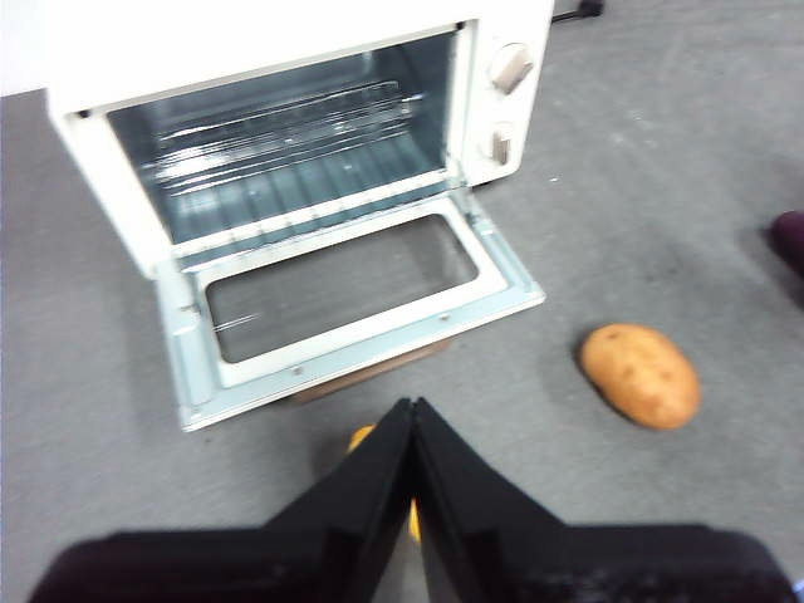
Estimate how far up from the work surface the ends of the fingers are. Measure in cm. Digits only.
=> 31.1
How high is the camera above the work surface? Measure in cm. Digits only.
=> 42.9
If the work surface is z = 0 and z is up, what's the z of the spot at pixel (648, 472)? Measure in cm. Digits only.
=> 0.0
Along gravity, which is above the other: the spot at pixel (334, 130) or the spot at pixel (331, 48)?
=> spot at pixel (331, 48)
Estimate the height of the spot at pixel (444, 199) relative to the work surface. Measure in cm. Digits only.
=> 4.2
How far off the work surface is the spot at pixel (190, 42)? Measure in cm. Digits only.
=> 20.7
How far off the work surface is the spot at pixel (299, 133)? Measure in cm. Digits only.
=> 3.8
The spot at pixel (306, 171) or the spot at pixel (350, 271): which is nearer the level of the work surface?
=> spot at pixel (350, 271)
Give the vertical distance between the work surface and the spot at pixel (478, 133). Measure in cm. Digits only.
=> 9.3
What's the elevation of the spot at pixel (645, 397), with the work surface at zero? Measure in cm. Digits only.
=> 4.9
